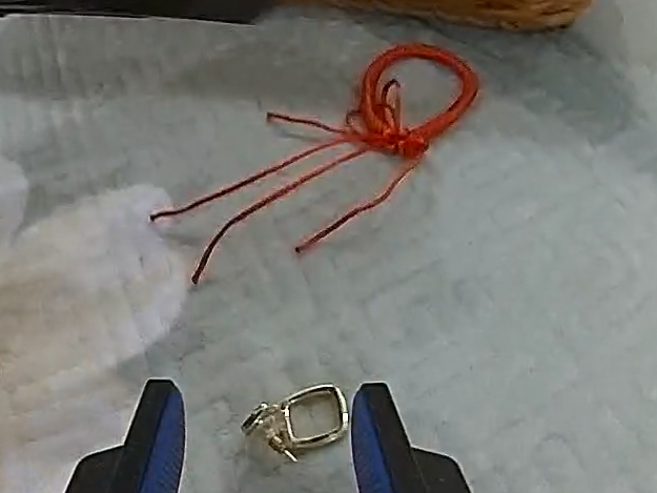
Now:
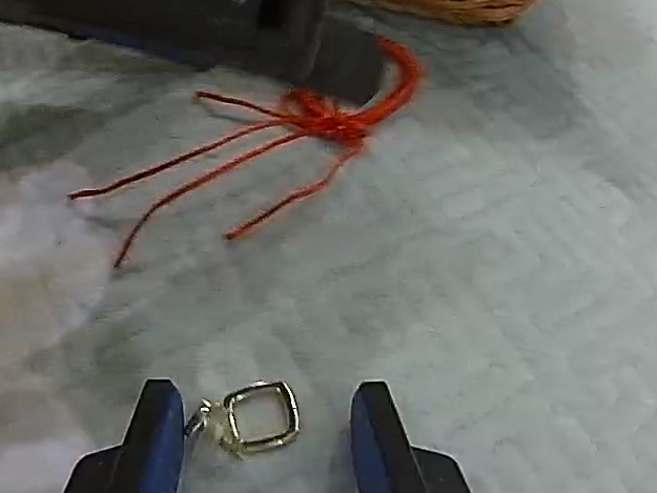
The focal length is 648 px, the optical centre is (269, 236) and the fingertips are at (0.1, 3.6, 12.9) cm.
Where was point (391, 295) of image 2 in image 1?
[447, 300]
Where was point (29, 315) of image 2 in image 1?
[115, 328]
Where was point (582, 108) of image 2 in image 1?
[637, 109]
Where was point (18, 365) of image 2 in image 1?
[105, 373]
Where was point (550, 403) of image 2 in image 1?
[596, 400]
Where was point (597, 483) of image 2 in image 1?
[639, 477]
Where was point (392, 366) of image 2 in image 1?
[444, 367]
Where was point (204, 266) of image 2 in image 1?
[274, 278]
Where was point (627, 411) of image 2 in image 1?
out of view
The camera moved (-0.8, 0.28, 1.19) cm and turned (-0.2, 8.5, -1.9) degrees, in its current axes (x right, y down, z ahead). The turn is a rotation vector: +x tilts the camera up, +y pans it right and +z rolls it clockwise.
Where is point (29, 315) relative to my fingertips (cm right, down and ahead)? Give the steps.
In image 1: (115, 328)
Lens distortion: too large to triangulate
Estimated depth ≈ 14.2 cm
Right of the camera ≈ -5.5 cm
Down from the camera ≈ 1.8 cm
Offset = (right, down, depth) - fingertips = (-5.5, 1.8, 14.2) - (0.1, 3.6, 12.9) = (-5.6, -1.8, 1.3) cm
Between the fingers? no
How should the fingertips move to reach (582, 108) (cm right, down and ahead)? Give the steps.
In image 1: (637, 109)
Lens distortion: too large to triangulate
Estimated depth ≈ 19.4 cm
Right of the camera ≈ 10.4 cm
Down from the camera ≈ -4.2 cm
Offset = (right, down, depth) - fingertips = (10.4, -4.2, 19.4) - (0.1, 3.6, 12.9) = (10.3, -7.8, 6.5) cm
Between the fingers? no
